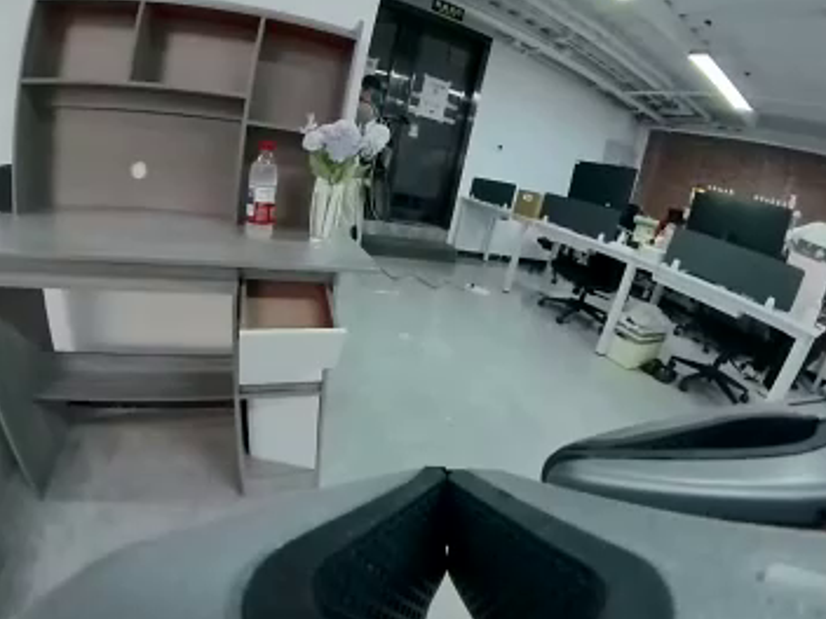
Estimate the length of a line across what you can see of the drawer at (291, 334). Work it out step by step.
Actual size ≈ 19.5 cm
Endpoints: (238, 334), (343, 334)
Apparent size = 343 - 238 = 105 px
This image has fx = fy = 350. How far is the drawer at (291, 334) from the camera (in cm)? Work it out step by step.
Depth = focal length · actual size / apparent size = 350 · 19.5 / 105 = 65.0 cm
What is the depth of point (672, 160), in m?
4.950
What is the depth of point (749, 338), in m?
2.115
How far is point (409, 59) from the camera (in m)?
3.451
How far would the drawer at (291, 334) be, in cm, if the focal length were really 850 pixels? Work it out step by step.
Depth = focal length · actual size / apparent size = 850 · 19.5 / 105 = 157.9 cm
